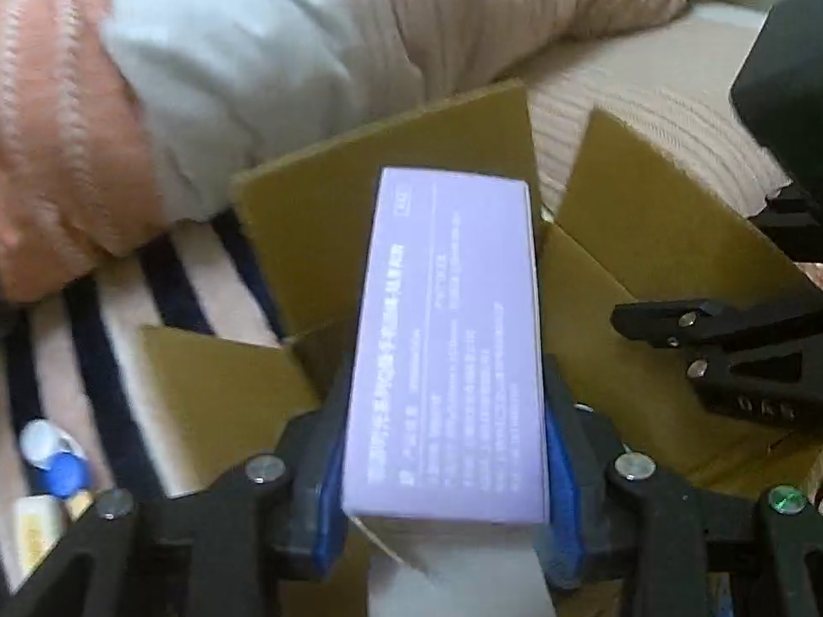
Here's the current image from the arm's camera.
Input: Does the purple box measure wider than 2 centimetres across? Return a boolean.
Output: true
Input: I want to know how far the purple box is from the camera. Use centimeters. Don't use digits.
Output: ten centimetres
